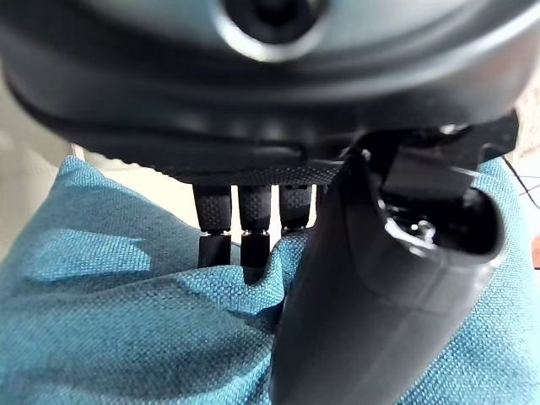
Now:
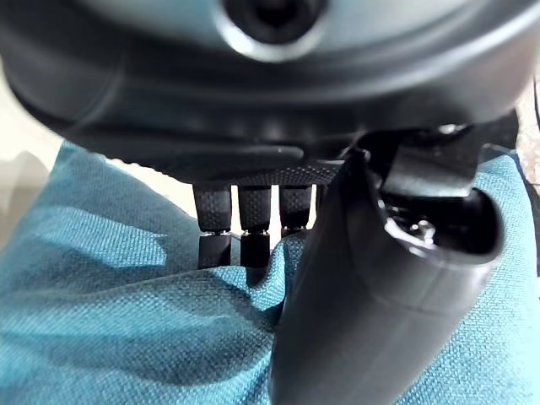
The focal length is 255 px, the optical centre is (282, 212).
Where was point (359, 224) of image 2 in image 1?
on the gripper
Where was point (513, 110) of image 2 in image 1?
on the gripper
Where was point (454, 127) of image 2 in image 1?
on the gripper
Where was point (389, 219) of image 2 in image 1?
on the gripper
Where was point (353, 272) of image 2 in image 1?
on the gripper
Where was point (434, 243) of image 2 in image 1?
on the gripper
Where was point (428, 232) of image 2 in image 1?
on the gripper
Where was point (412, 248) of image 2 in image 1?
on the gripper
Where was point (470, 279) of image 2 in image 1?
on the gripper
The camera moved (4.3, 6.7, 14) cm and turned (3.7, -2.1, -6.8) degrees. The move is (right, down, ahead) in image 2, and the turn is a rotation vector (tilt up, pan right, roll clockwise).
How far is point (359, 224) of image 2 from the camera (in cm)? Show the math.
Match in image 1: it moves with the camera, so can't triangulate
Estimated depth ~ 6.8 cm
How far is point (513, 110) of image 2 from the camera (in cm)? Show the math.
Match in image 1: it moves with the camera, so can't triangulate
Estimated depth ~ 6.8 cm
